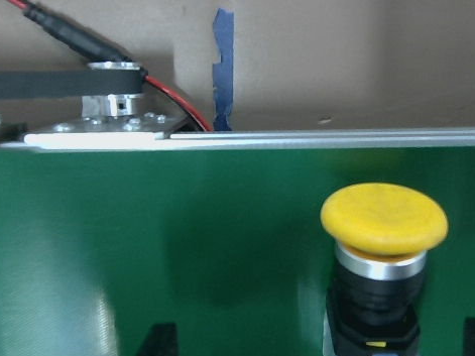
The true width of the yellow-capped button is 4.1 cm.
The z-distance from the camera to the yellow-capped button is 14.8 cm.
